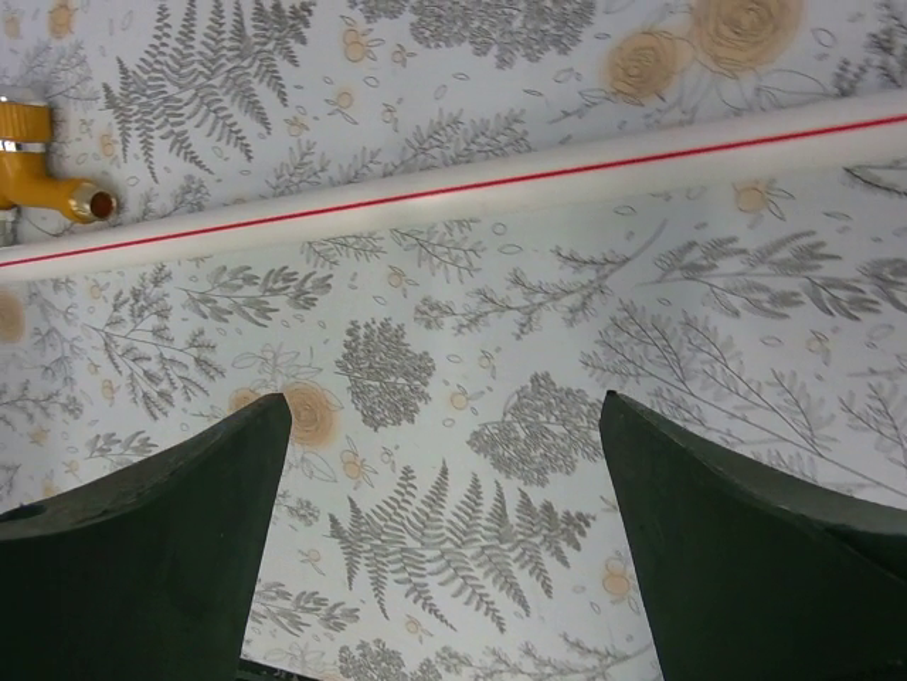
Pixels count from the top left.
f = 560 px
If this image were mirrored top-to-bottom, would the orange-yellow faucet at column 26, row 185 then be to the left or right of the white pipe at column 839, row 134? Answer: left
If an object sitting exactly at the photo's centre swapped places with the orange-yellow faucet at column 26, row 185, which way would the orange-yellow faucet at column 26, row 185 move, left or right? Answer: right
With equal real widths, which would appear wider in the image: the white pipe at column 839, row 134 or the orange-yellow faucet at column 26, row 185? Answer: the white pipe
